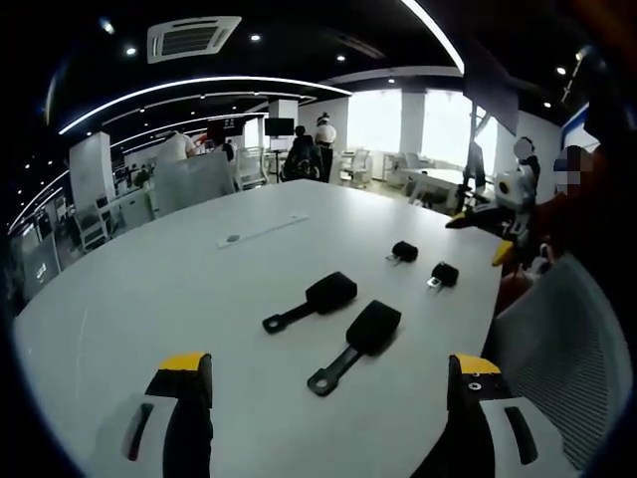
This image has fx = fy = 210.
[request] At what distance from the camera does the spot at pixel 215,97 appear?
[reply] about 395.6 cm
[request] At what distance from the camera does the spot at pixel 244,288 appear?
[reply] about 36.5 cm
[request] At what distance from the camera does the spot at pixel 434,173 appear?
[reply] about 207.0 cm
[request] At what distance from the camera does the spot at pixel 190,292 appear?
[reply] about 34.5 cm
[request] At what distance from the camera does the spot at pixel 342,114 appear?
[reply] about 485.1 cm
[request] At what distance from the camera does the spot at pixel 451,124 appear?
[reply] about 321.9 cm
